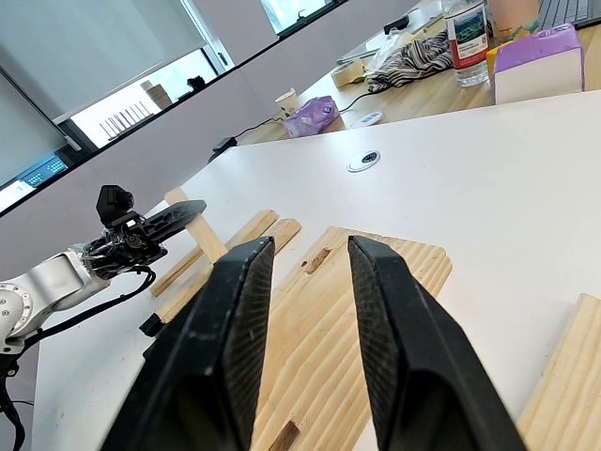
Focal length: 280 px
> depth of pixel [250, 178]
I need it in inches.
approx. 27.0 in
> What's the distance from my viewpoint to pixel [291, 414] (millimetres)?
approx. 187 mm
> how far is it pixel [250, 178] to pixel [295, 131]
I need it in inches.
approx. 7.8 in
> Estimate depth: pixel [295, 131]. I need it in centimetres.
approx. 77.2 cm
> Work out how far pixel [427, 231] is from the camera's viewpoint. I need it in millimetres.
approx. 297 mm
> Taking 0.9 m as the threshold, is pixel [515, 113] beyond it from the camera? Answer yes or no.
no
